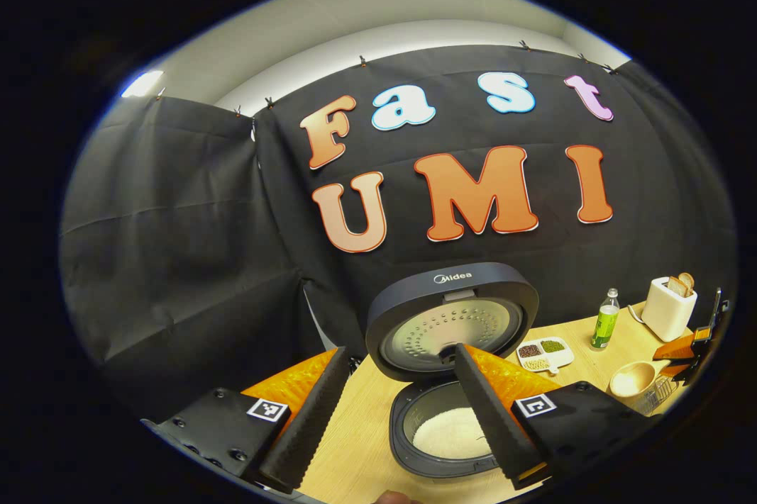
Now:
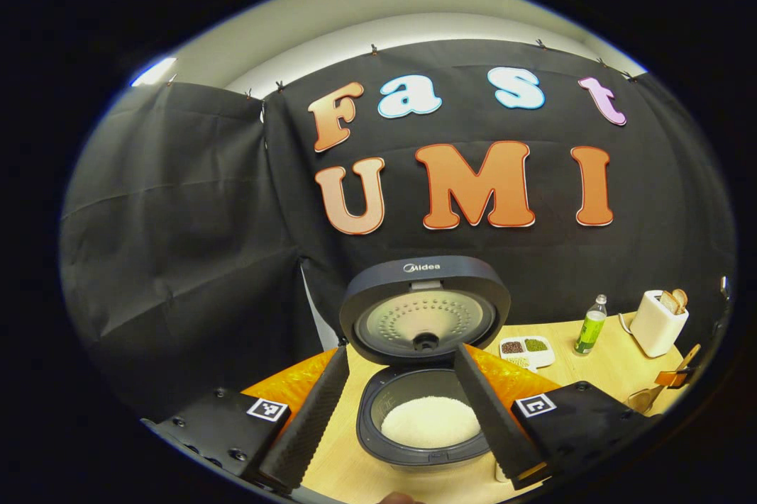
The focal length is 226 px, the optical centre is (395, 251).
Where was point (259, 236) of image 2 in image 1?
[258, 258]
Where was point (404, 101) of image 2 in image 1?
[398, 112]
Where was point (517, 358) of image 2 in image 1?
[536, 360]
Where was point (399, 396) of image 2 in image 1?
[427, 411]
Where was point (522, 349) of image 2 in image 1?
[539, 351]
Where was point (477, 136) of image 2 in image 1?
[473, 143]
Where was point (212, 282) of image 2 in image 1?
[214, 308]
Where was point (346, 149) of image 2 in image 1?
[342, 165]
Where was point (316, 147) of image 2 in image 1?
[311, 165]
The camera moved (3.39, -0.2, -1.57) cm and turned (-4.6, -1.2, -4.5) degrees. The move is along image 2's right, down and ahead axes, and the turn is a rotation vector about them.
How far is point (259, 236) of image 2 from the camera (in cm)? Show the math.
In image 1: (258, 258)
Lens distortion: too large to triangulate
Depth by eye ≈ 86.1 cm
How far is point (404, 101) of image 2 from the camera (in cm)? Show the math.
In image 1: (398, 112)
Lens distortion: too large to triangulate
Depth by eye ≈ 63.6 cm
